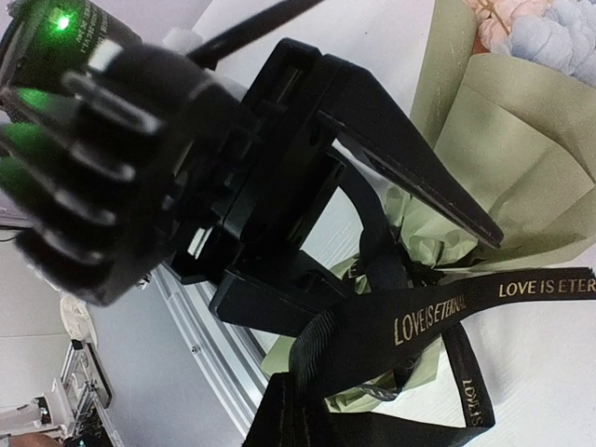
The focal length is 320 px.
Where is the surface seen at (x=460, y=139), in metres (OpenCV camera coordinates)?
(0.094, -0.047, 0.157)

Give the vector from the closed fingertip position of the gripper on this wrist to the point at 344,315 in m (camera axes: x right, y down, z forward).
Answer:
(0.016, -0.020, 0.012)

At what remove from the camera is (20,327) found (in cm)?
121.5

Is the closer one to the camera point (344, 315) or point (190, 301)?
point (344, 315)

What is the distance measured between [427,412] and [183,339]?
31.5cm

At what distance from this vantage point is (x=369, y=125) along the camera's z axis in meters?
0.10

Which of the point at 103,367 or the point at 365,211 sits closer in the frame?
the point at 365,211

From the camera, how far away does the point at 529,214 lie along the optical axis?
15.4 cm

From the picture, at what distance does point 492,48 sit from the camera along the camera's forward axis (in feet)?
0.60

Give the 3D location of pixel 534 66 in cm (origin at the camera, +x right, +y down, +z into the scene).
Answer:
(13.1, -8.5, 12.4)

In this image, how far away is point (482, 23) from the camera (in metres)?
0.18

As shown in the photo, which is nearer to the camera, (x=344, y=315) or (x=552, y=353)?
(x=344, y=315)

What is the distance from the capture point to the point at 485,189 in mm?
151

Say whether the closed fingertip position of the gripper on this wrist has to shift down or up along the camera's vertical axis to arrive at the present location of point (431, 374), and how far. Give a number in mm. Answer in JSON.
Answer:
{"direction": "down", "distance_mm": 53}

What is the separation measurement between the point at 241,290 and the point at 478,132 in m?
0.14

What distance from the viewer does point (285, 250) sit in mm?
144

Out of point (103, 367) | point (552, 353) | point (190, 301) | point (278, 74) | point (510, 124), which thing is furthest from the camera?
point (103, 367)

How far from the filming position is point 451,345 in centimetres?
19.3

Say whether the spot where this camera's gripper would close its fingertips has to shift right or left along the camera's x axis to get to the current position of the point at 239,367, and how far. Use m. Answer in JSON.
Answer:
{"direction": "left", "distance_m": 0.061}

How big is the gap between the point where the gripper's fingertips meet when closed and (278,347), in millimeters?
187

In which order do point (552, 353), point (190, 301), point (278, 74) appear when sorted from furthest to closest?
point (190, 301)
point (552, 353)
point (278, 74)

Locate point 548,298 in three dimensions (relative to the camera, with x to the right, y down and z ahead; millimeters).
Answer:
(189, 55, 179)

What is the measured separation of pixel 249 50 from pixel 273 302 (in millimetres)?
391

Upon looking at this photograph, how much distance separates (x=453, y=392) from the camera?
0.720 feet

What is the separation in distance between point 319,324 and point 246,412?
40 mm

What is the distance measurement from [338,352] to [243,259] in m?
0.05

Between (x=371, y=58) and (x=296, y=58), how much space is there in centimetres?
23.1
